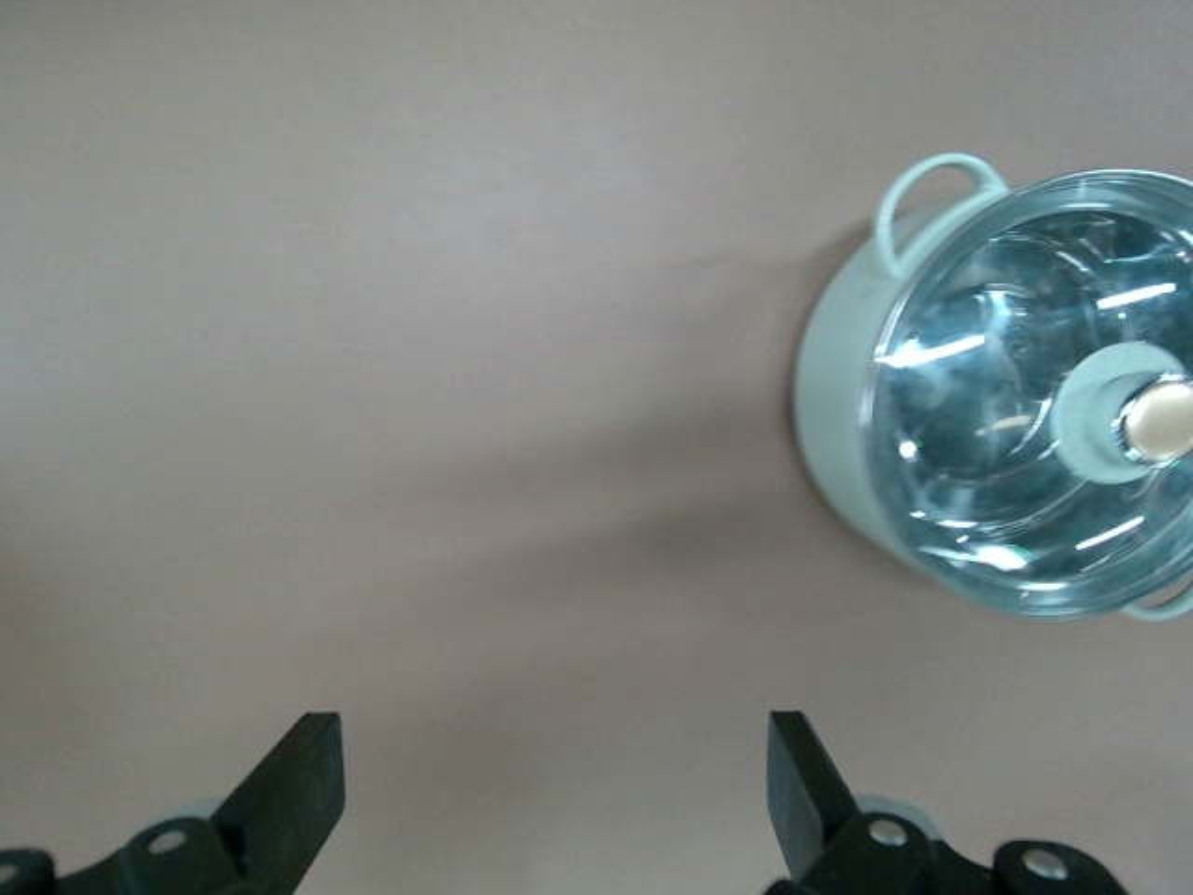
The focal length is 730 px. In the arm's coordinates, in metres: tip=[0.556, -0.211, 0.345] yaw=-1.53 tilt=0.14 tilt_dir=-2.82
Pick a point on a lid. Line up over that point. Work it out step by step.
Lid: pixel (1029, 409)
Where the gripper would land: (566, 432)
Offset right in the image ≈ 0.282 m
Offset up in the image ≈ 0.022 m
Image right, in the arm's axes = (cos(yaw), sin(yaw)) = (cos(-1.53), sin(-1.53)) = (0.041, -0.999)
Image up, in the arm's axes = (-sin(yaw), cos(yaw)) = (0.999, 0.041)
Move = offset right * image right + offset up * image up = 0.282 * (0.041, -0.999) + 0.022 * (0.999, 0.041) = (0.034, -0.281) m
New position = tip + move = (0.556, -0.211) + (0.034, -0.281) = (0.590, -0.492) m
Distance to move = sqrt(0.034^2 + (-0.281)^2) = 0.283 m
Already lined up (within 0.02 m)? 0.283 >= 0.02, so no
